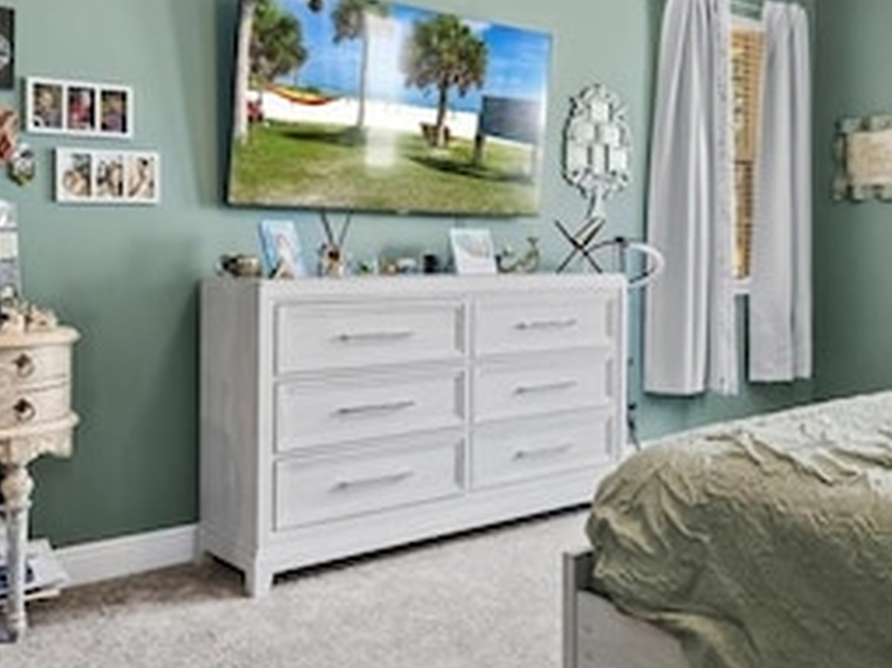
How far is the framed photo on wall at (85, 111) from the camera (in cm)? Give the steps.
Opposite edges: (24, 104), (132, 113)
Actual span ≈ 34.5 cm
Apparent span = sqrt((132 - 24)^2 + (113 - 104)^2) = 108 px
Focal length ≈ 1000 px
Depth = focal length * actual span / apparent span = 1000 * 34.5 / 108 = 319.4 cm
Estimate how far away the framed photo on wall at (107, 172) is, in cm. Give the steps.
Opposite edges: (53, 174), (162, 177)
Actual span ≈ 35.3 cm
Apparent span = sqrt((162 - 53)^2 + (177 - 174)^2) = 109 px
Depth = focal length * actual span / apparent span = 1000 * 35.3 / 109 = 323.9 cm
